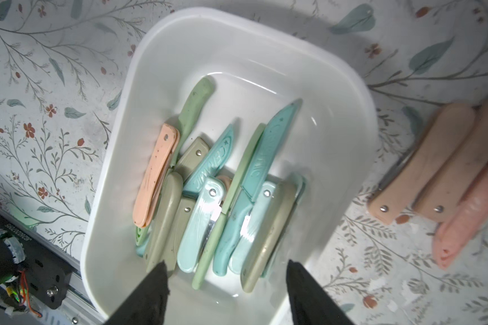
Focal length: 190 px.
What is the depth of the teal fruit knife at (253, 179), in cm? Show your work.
Real size: about 16.8 cm
Edges: (213, 272), (287, 105)
Apparent size = sqrt((287 - 213)^2 + (272 - 105)^2) = 183 px
Distance = focal length * real size / apparent size = 190 * 16.8 / 183 = 17.4 cm
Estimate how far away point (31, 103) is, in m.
0.237
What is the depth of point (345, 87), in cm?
10.9
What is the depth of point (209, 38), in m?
0.140
